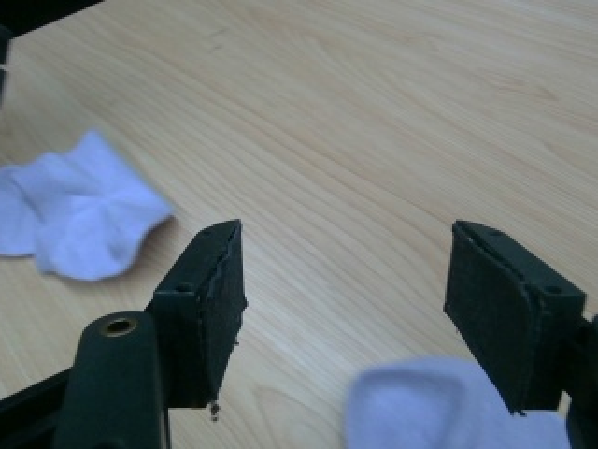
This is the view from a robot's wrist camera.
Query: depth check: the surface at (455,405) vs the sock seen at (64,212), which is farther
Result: Given the surface at (455,405) and the sock seen at (64,212), the farther one from the lens is the sock seen at (64,212).
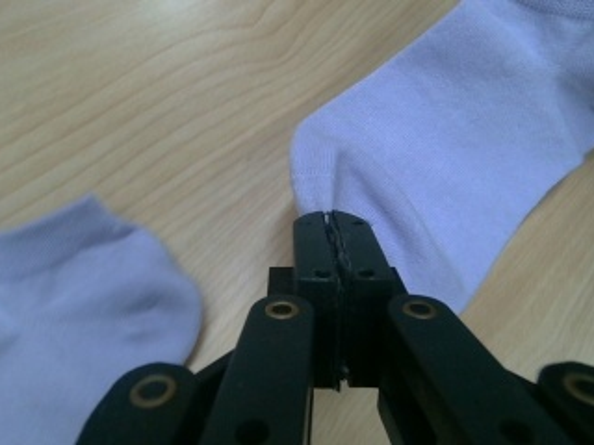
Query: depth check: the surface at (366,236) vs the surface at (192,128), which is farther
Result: Given the surface at (366,236) and the surface at (192,128), the farther one from the lens is the surface at (192,128).
